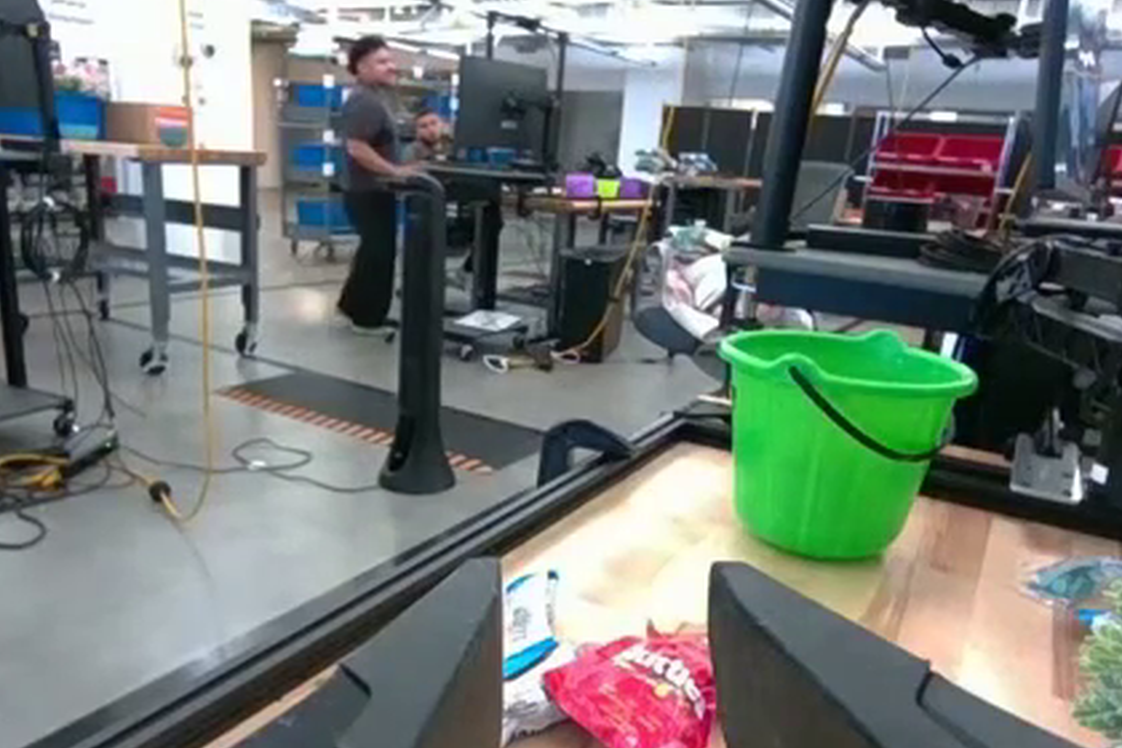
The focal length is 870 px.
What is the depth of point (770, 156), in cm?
114.5
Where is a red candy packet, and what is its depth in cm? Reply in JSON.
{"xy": [634, 690], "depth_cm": 38.2}
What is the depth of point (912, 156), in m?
6.248
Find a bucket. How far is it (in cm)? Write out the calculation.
Location: (840, 396)
Opposite edges: (735, 446), (940, 442)
Size in the image = sqrt((940 - 735)^2 + (446 - 442)^2) = 205 px
Actual size ≈ 12.8 cm
Distance from the camera = focal length * actual size / size in the image = 870 * 12.8 / 205 = 54.3 cm
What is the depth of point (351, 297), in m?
4.768
